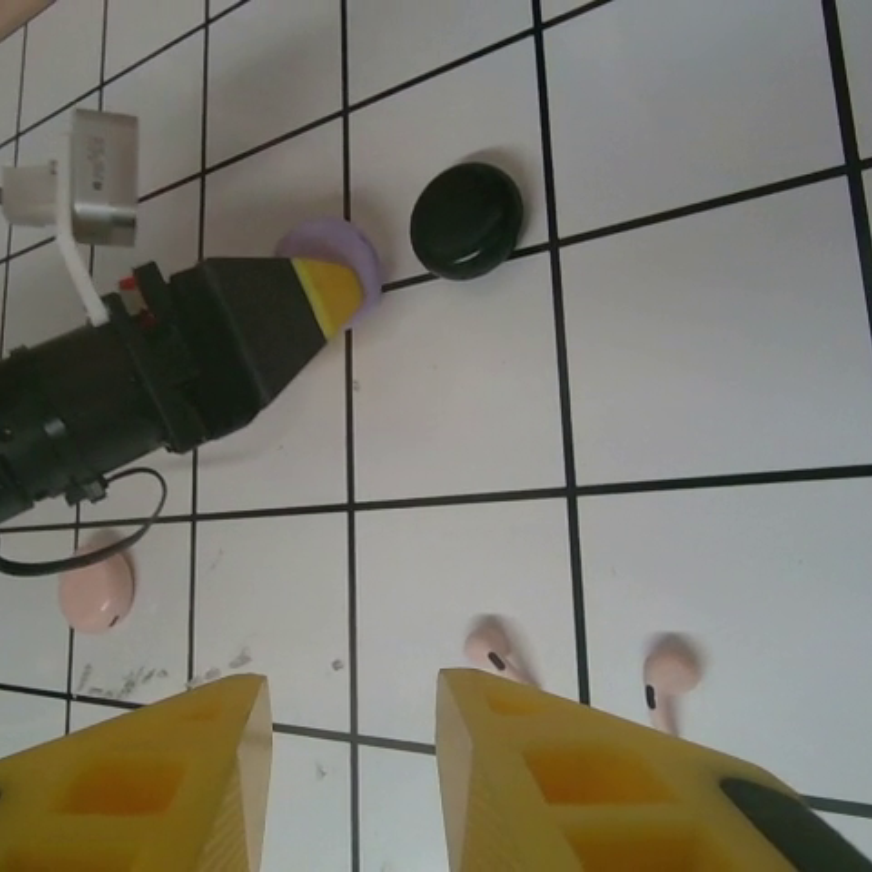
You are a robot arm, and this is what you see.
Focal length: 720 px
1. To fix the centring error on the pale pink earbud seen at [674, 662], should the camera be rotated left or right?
Right.
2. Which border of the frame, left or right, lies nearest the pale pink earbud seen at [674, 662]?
Right.
